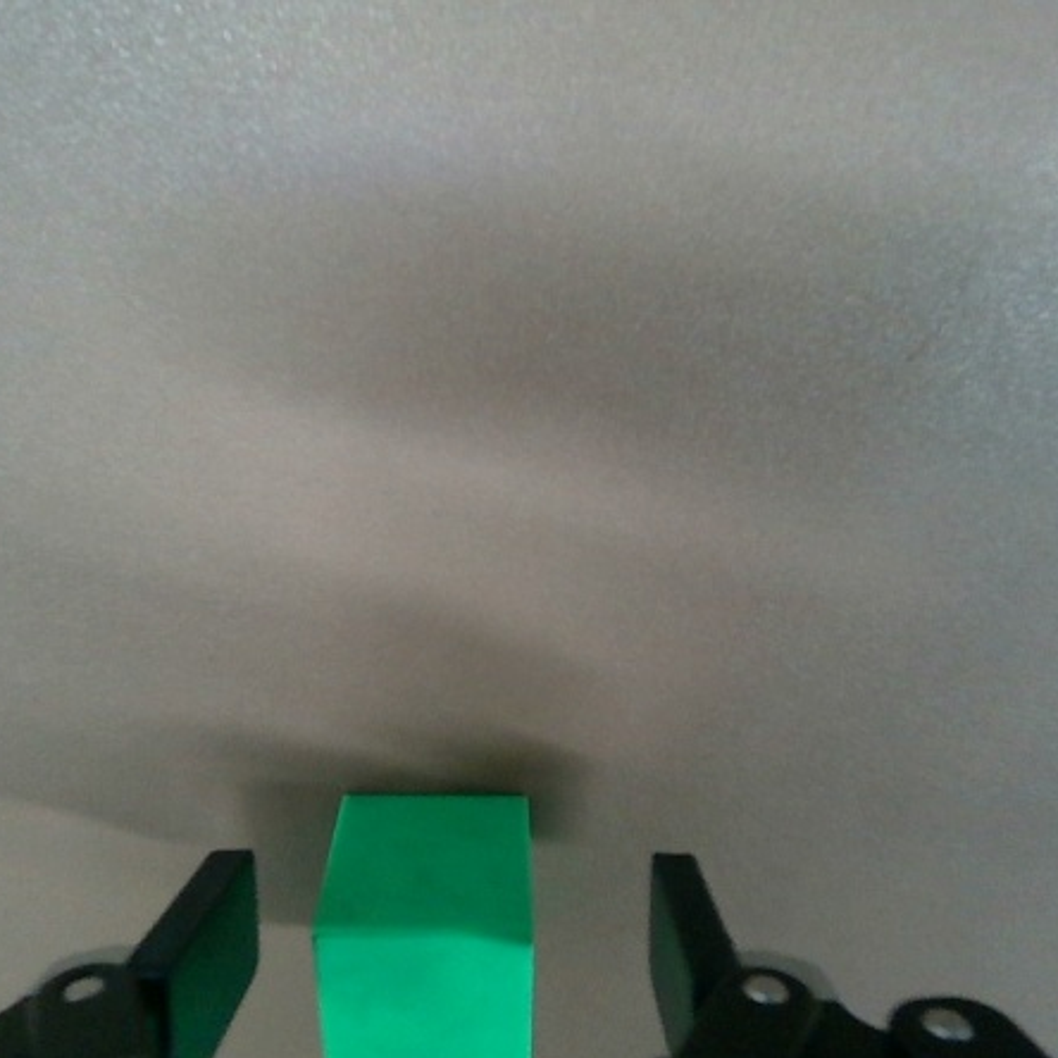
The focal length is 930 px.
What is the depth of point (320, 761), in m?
0.168
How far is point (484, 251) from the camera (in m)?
0.132
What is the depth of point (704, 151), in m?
0.126
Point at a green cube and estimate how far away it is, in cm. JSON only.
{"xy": [427, 942], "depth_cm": 13.5}
